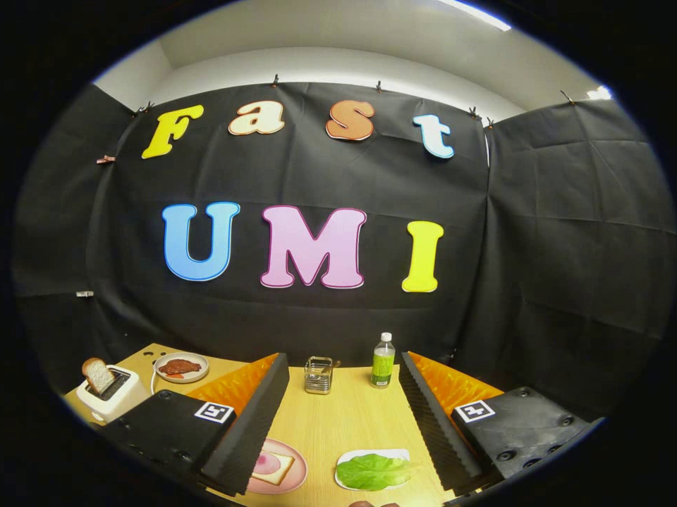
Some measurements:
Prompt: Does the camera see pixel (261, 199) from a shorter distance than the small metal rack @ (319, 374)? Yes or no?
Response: No.

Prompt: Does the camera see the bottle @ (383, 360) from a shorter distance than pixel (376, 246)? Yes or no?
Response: Yes.

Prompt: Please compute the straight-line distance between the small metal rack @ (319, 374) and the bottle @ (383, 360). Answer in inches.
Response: 7.3 in.

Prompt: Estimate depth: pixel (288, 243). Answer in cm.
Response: 76.3 cm.

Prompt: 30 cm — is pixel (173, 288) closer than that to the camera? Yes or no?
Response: No.

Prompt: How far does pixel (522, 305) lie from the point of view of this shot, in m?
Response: 0.692 m.

